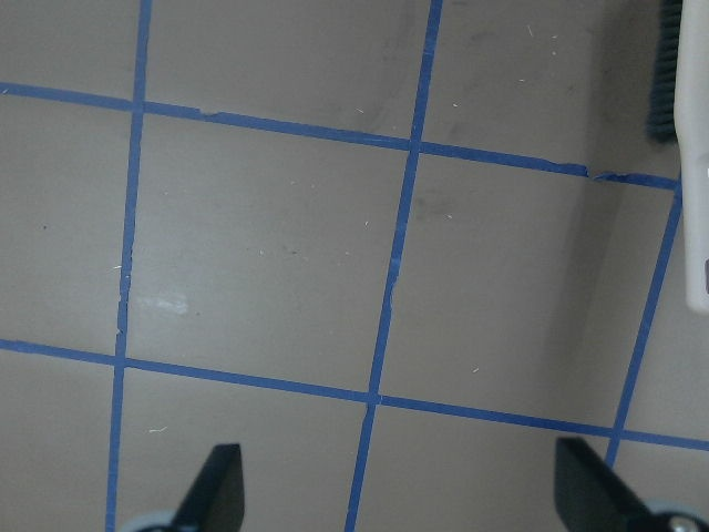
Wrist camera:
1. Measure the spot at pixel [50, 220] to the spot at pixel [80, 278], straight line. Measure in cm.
The actual distance between the spot at pixel [50, 220] and the spot at pixel [80, 278] is close to 5.9 cm.
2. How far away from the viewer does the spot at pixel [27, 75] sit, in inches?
In this image, the depth of the spot at pixel [27, 75] is roughly 17.6 in.
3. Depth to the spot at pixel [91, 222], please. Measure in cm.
From the viewpoint of this photo, the spot at pixel [91, 222] is 46.9 cm away.
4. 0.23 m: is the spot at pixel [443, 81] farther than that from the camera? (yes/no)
yes
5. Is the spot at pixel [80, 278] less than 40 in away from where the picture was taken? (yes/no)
yes
